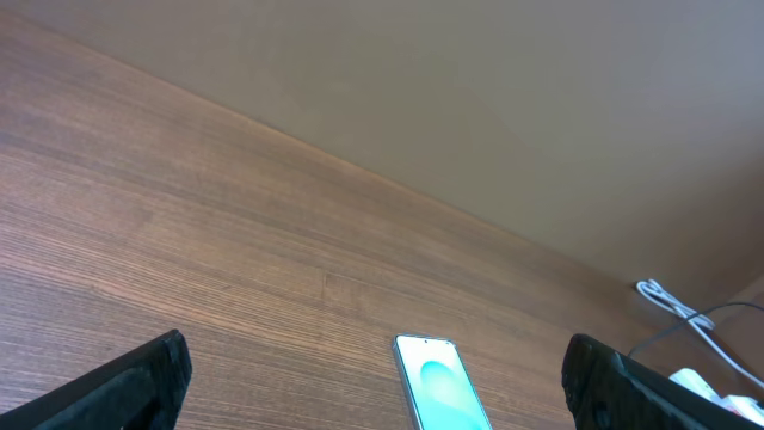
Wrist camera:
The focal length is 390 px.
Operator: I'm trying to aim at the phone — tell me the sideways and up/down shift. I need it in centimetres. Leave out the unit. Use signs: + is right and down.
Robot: 5.0, 20.3
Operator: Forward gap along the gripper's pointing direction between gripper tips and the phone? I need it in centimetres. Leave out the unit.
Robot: 15.1
